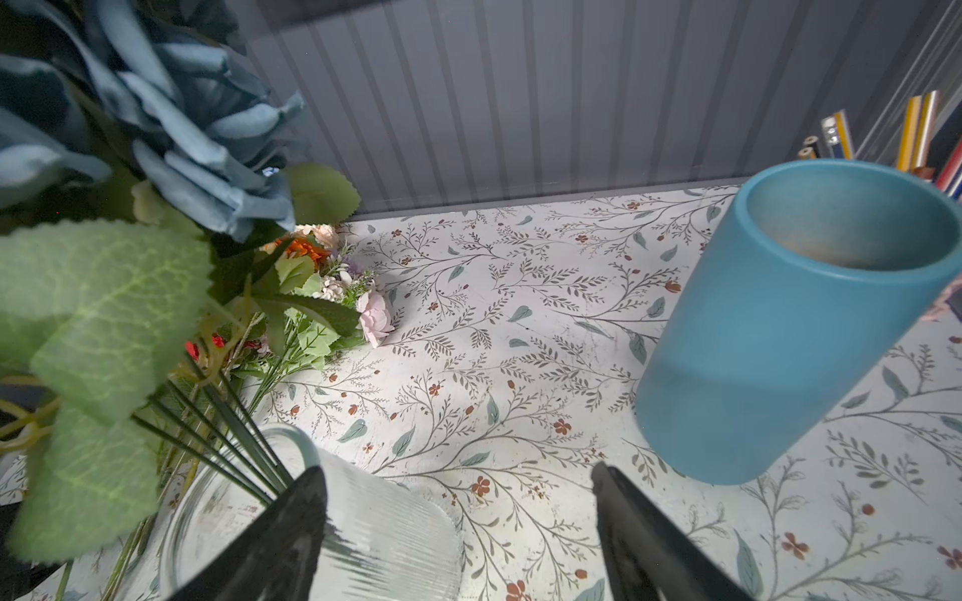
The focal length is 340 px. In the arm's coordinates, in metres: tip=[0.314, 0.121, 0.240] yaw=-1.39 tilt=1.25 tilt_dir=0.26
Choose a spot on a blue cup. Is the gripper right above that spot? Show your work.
Blue cup: at (781, 338)
Going straight down, the gripper lands at: (534, 589)
Offset right in the image ≈ 0.130 m
Offset up in the image ≈ 0.062 m
Image right, in the arm's axes = (cos(yaw), sin(yaw)) = (cos(-1.39), sin(-1.39)) = (0.180, -0.984)
Image up, in the arm's axes = (-sin(yaw), cos(yaw)) = (0.984, 0.180)
Move = offset right × image right + offset up × image up = 0.130 × (0.180, -0.984) + 0.062 × (0.984, 0.180) = (0.084, -0.117) m
Goal = tip + move = (0.314, 0.121) + (0.084, -0.117) = (0.398, 0.004) m
Distance to move = √(0.084² + (-0.117)²) = 0.144 m
Lined up (within 0.02 m)? 0.144 ≥ 0.02, so no
